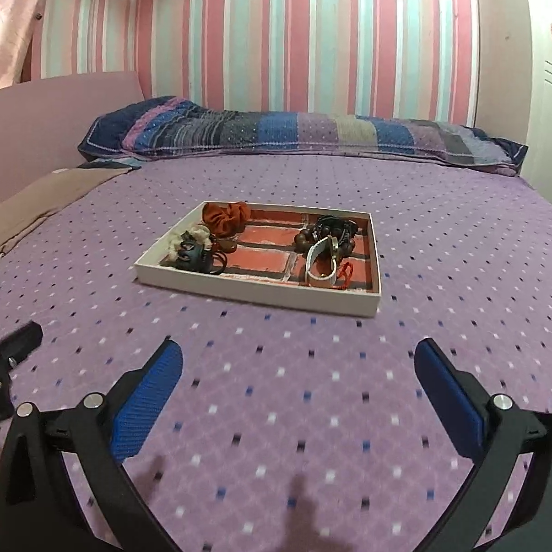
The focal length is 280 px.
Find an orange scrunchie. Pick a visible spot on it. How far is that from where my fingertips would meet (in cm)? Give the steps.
Where the fingertips would meet: at (297, 341), depth ~ 12.9 cm
Orange scrunchie: at (225, 222), depth ~ 46.7 cm
Ahead = object depth - fingertip depth = 46.7 - 12.9 = 33.8 cm
Right of the fingertips ~ -11.8 cm
Down from the fingertips ~ -10.5 cm
Total distance = sqrt(ahead**2 + right**2 + down**2) = sqrt(33.8**2 + (-11.8)**2 + (-10.5)**2) = 37.3 cm
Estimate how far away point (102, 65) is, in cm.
112.1
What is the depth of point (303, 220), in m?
0.526
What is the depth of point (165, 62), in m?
1.379
